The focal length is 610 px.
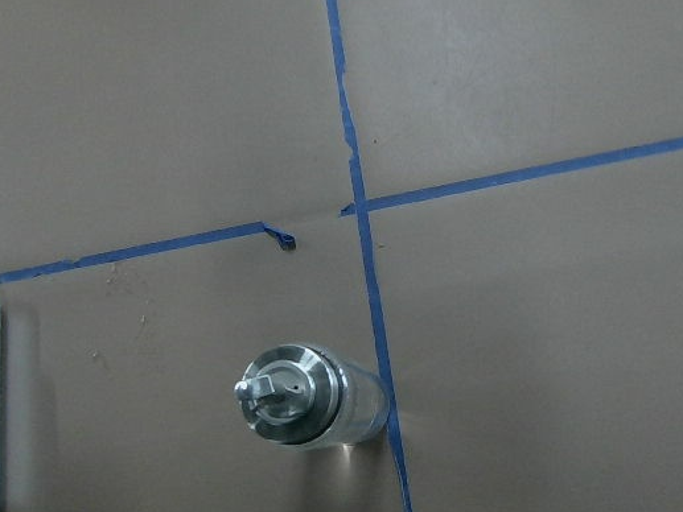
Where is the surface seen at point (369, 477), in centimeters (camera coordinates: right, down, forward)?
(2.1, 16.7, 45.8)

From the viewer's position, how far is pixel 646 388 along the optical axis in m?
0.44

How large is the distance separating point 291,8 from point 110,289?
0.31m

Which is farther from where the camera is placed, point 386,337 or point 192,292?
point 192,292

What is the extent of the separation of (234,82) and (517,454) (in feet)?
1.33

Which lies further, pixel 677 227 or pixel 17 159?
pixel 17 159

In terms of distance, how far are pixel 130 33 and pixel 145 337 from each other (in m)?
0.30

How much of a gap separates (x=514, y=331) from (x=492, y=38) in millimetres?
260

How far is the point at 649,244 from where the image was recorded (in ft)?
1.52

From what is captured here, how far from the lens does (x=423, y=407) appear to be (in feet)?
1.52

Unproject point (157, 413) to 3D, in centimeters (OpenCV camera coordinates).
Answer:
(-14.9, 12.9, 50.4)

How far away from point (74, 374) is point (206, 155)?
0.22 meters

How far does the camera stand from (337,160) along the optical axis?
0.53 metres

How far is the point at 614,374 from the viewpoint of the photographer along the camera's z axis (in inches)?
17.42

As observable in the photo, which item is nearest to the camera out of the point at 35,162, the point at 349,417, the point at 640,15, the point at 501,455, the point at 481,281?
the point at 349,417

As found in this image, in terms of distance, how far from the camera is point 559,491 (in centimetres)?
42.9

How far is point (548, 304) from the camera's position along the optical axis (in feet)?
1.53

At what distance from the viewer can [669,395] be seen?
432 mm

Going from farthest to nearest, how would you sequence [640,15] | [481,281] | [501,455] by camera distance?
[640,15] → [481,281] → [501,455]

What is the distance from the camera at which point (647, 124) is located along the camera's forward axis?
1.598ft

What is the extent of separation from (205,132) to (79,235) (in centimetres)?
14.6

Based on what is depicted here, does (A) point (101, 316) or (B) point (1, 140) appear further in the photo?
(B) point (1, 140)

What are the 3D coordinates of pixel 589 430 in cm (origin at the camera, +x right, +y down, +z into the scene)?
(18.1, 12.8, 43.6)
